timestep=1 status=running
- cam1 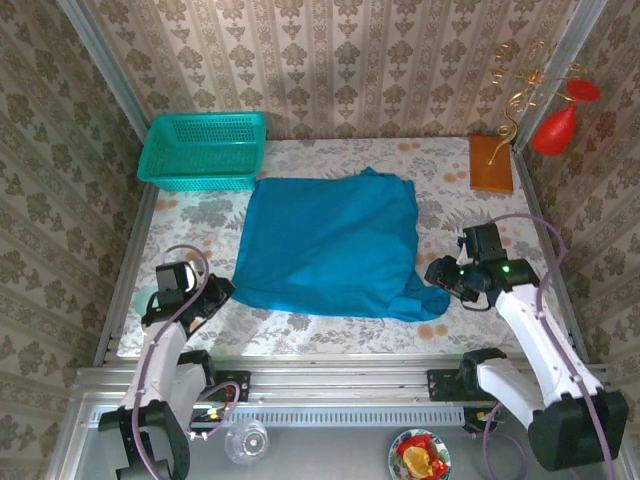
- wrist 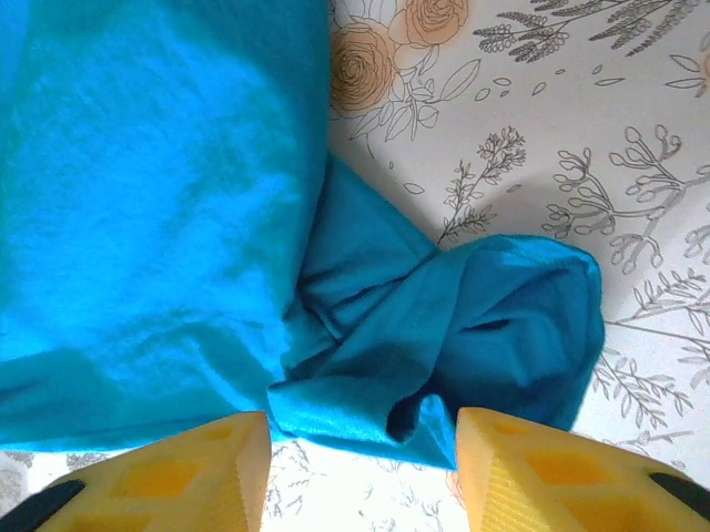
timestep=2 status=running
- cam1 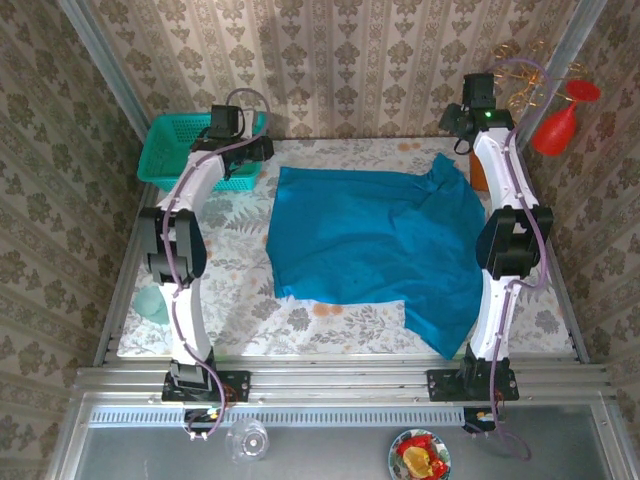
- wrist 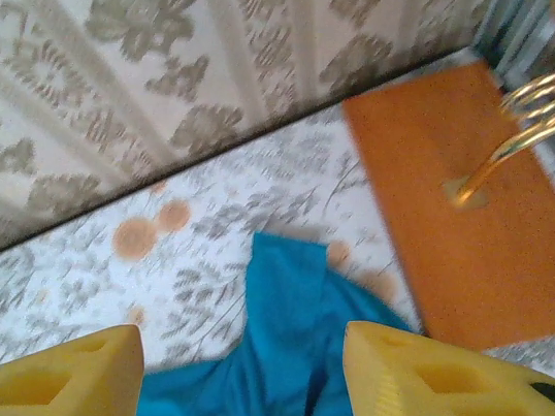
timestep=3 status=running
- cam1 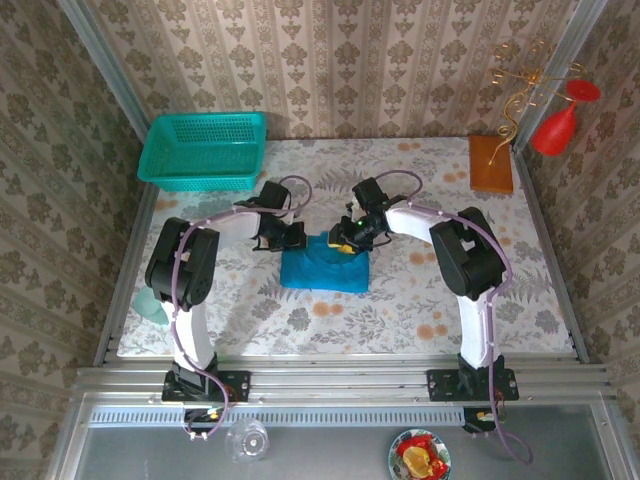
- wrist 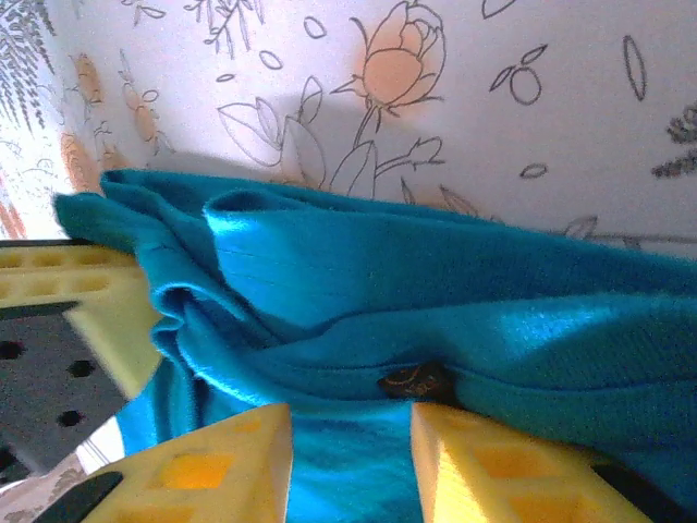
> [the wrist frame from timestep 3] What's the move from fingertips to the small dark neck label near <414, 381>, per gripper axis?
right 0.4 inches, then up 0.6 inches, then back 0.1 inches
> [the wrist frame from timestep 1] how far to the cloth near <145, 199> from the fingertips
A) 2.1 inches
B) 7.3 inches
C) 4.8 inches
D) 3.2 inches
B
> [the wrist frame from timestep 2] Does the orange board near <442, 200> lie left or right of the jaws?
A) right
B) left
A
